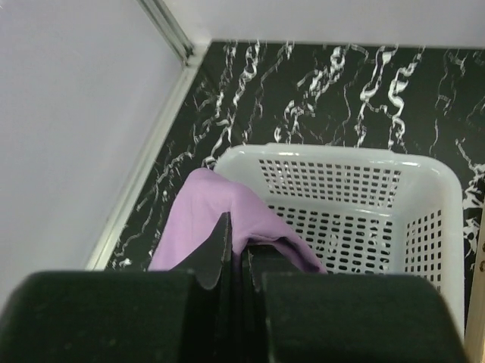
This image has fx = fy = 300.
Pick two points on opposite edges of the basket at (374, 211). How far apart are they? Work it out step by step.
Real span ≈ 25.7 cm
Edge pixels: (235, 146), (462, 253)
Span in pixels = √((462 - 235)² + (253 - 146)²) = 251 px
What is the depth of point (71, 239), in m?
0.534
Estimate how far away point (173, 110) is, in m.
0.585
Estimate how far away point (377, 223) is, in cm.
38.3
